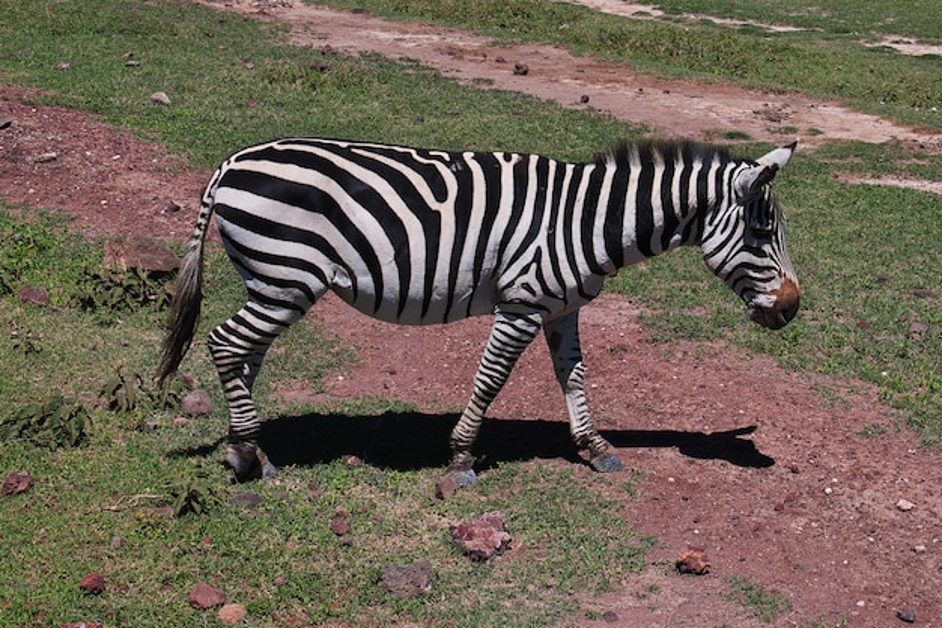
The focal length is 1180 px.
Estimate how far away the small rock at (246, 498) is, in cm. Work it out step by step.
Opposite edges: (232, 498), (263, 500)
Physical span ~ 18.5 cm
Span in pixels = sqrt((263 - 232)**2 + (500 - 498)**2) = 31 px
Depth = focal length * physical span / span in pixels = 1180 * 18.5 / 31 = 704.2 cm
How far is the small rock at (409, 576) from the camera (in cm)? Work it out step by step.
Opposite edges: (379, 585), (434, 575)
Physical span ~ 29.2 cm
Span in pixels = sqrt((434 - 379)**2 + (585 - 575)**2) = 56 px
Depth = focal length * physical span / span in pixels = 1180 * 29.2 / 56 = 615.3 cm
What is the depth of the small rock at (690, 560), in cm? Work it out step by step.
Opposite edges: (674, 565), (711, 565)
Physical span ~ 19.7 cm
Span in pixels = 711 - 674 = 37 px
Depth = focal length * physical span / span in pixels = 1180 * 19.7 / 37 = 628.3 cm
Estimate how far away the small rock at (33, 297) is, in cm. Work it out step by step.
Opposite edges: (18, 292), (49, 300)
Physical span ~ 26.6 cm
Span in pixels = sqrt((49 - 18)**2 + (300 - 292)**2) = 32 px
Depth = focal length * physical span / span in pixels = 1180 * 26.6 / 32 = 980.9 cm
